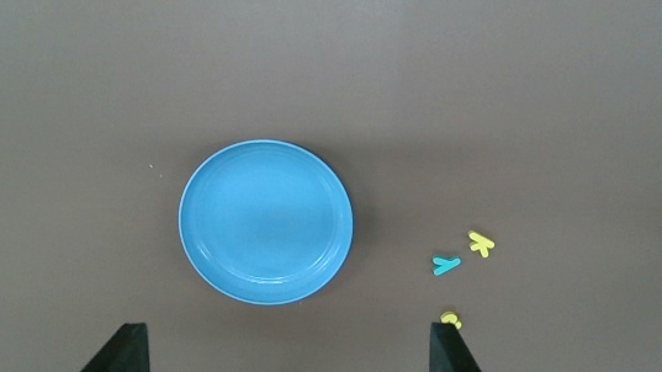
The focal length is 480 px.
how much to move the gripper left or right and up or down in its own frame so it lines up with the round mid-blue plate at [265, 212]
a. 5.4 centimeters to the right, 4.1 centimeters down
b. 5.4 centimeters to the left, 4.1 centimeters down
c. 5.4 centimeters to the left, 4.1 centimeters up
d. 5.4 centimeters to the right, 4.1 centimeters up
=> b
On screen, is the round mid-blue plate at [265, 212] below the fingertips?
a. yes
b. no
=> b
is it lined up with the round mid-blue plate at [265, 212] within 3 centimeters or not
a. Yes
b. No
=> b
